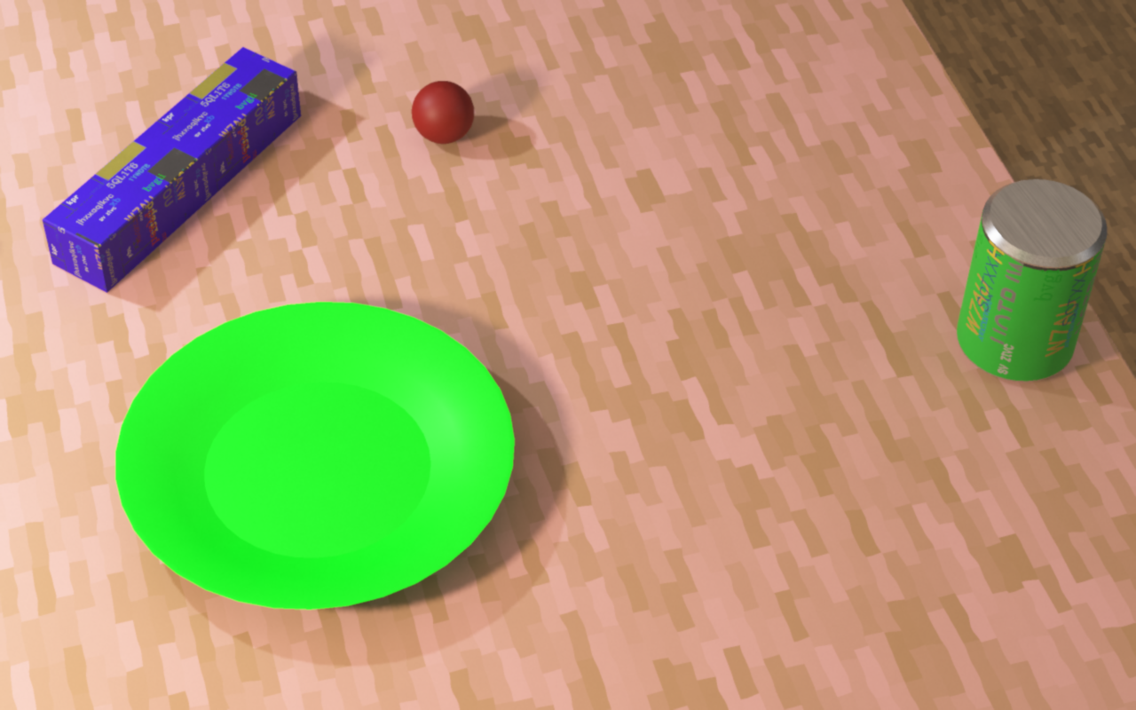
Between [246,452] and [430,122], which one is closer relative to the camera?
[246,452]

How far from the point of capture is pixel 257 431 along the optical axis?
1312mm

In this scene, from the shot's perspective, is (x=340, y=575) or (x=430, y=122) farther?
(x=430, y=122)

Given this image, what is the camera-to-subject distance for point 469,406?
1314 millimetres

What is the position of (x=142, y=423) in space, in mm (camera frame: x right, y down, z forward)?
(-252, 41, 1294)

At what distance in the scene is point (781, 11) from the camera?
1.59 m

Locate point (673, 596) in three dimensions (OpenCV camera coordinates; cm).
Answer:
(6.0, 13.8, 124.2)

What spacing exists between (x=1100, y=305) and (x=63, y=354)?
5.129 ft

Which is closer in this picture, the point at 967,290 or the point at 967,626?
the point at 967,626

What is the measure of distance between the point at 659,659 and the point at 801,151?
0.43 metres

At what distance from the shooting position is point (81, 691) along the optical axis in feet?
3.91

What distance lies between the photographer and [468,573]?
125.0 centimetres

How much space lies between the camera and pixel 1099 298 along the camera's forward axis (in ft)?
8.55

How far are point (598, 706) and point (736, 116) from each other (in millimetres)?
492

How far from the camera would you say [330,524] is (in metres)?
1.27

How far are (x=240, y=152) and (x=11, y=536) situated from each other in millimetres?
326

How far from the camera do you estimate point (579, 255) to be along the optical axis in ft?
4.67

